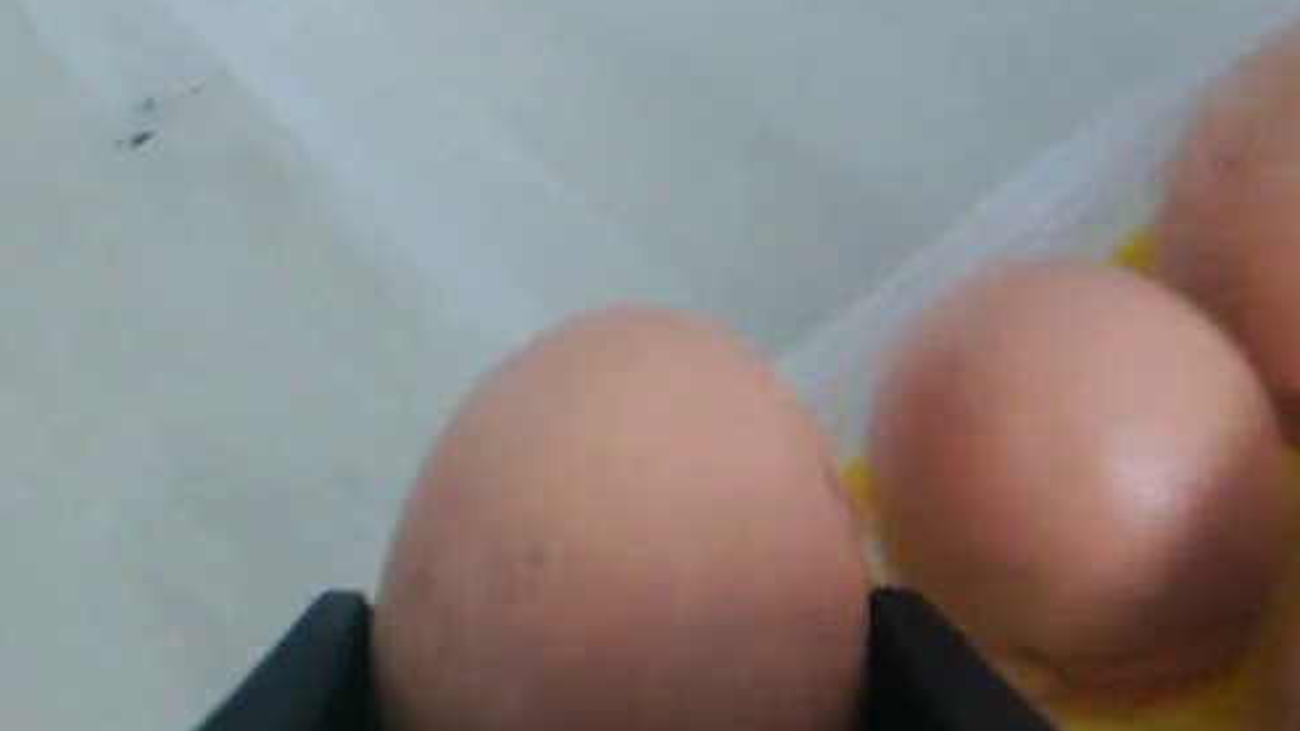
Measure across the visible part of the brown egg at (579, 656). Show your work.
Physical size ≈ 3.9 cm
Endpoints: (374, 625), (856, 699)
Size in the image = √((856 − 374)² + (699 − 625)²) = 488 px
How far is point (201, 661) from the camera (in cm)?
21.1
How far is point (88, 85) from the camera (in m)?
0.34
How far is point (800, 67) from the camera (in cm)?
28.0
